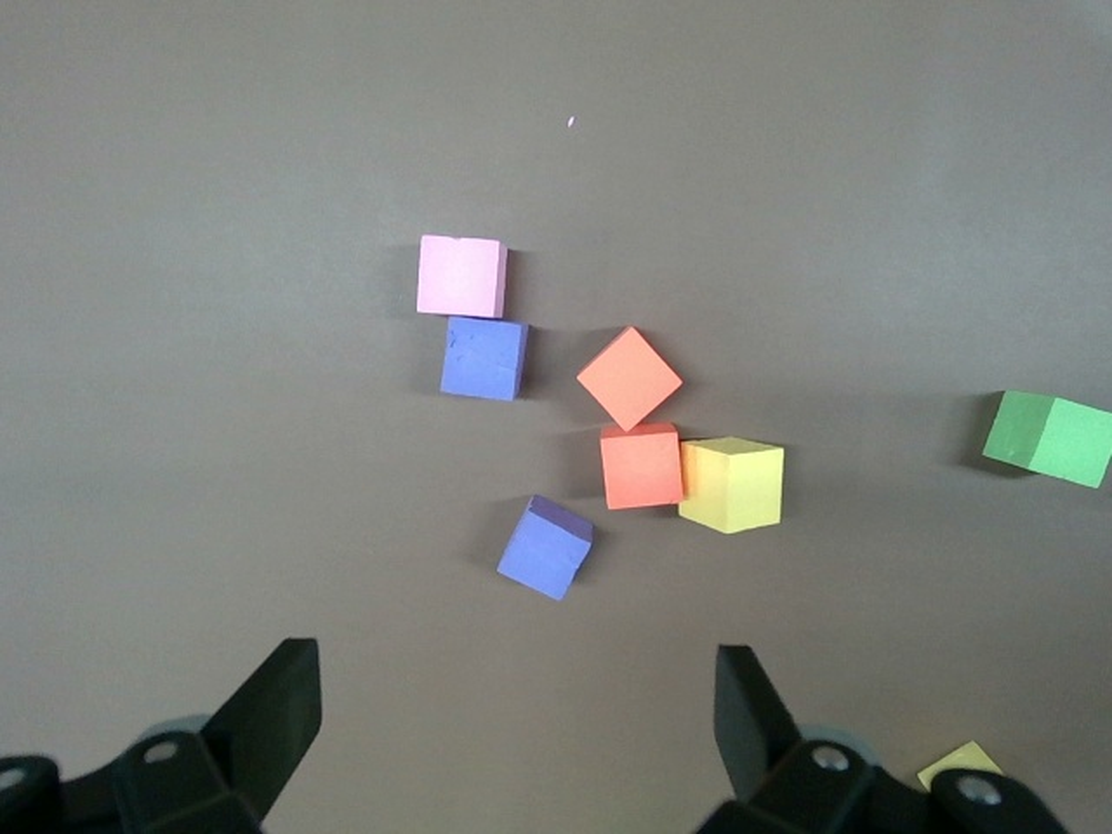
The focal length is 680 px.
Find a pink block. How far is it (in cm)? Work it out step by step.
Position in the image: (461, 273)
Opposite edges: (420, 273), (505, 279)
Apparent size = √((505 − 420)² + (279 − 273)²) = 85 px
True size ≈ 6.7 cm
Distance = focal length × true size ÷ apparent size = 680 × 6.7 ÷ 85 = 53.6 cm
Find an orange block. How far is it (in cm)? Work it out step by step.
Position in the image: (628, 377)
Opposite edges: (603, 350), (655, 408)
Apparent size = √((655 − 603)² + (408 − 350)²) = 78 px
True size ≈ 6.2 cm
Distance = focal length × true size ÷ apparent size = 680 × 6.2 ÷ 78 = 54.1 cm
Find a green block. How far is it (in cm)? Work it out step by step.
Position in the image: (1048, 435)
Opposite edges: (1041, 474), (1062, 400)
Apparent size = √((1062 − 1041)² + (474 − 400)²) = 77 px
True size ≈ 6.0 cm
Distance = focal length × true size ÷ apparent size = 680 × 6.0 ÷ 77 = 53.0 cm
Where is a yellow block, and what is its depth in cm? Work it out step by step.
Position in the image: (732, 473)
Opposite edges: (684, 483), (780, 487)
Apparent size = √((780 − 684)² + (487 − 483)²) = 96 px
True size ≈ 7.7 cm
Distance = focal length × true size ÷ apparent size = 680 × 7.7 ÷ 96 = 54.5 cm
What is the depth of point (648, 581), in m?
0.622
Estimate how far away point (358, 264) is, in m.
0.588
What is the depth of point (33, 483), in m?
0.629
